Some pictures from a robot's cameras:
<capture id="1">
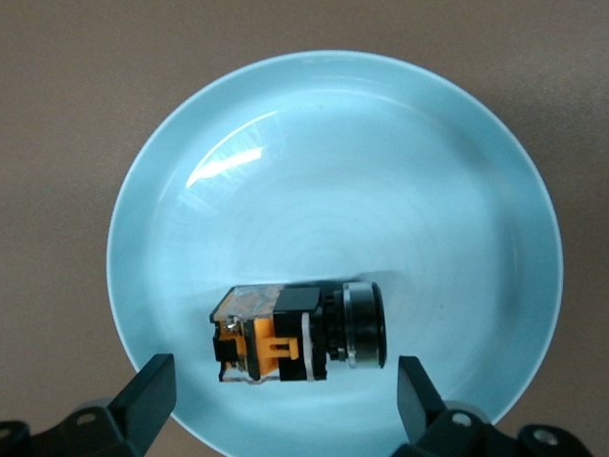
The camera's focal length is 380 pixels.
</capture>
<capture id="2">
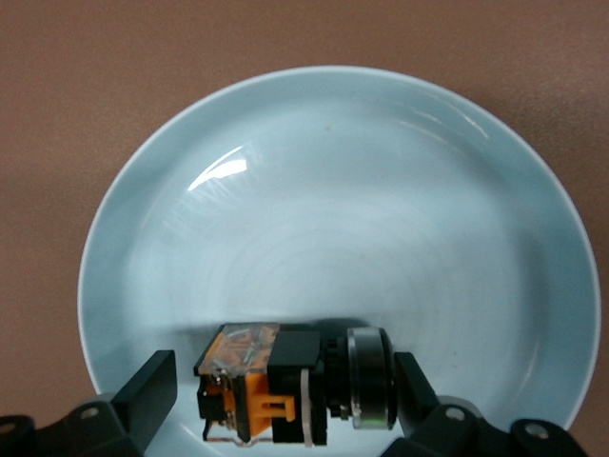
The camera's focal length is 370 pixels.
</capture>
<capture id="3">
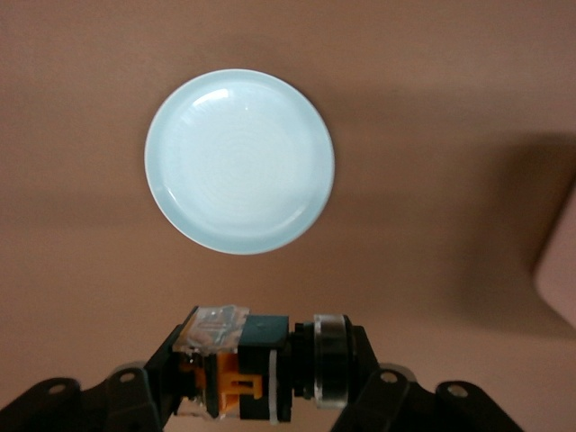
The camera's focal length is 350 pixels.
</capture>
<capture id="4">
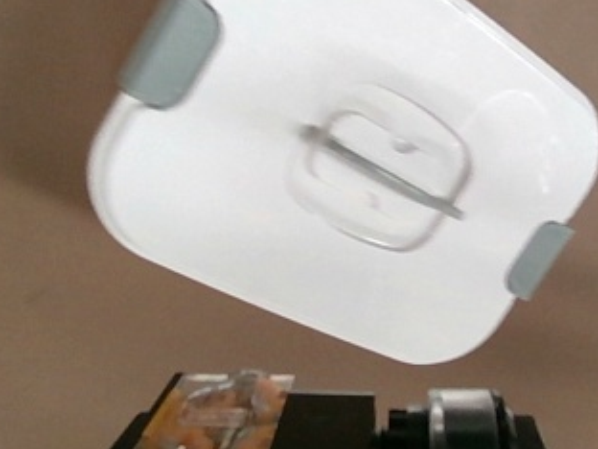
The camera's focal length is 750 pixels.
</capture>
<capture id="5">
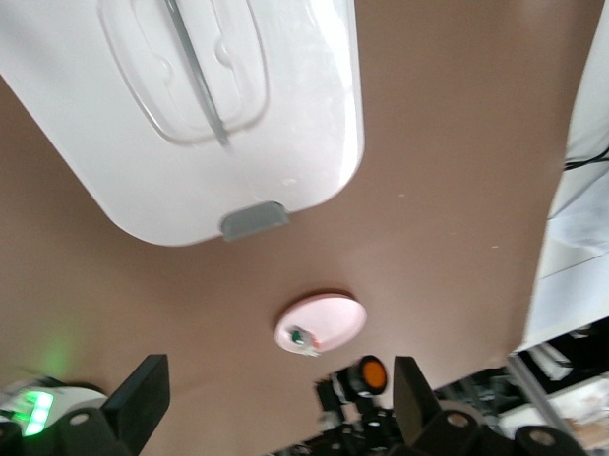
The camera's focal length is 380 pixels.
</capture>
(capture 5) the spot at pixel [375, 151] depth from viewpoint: 21.3 inches.
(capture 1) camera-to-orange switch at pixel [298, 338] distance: 5.6 inches.
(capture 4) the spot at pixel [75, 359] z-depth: 25.5 inches.
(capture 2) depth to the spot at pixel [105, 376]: 5.6 inches.
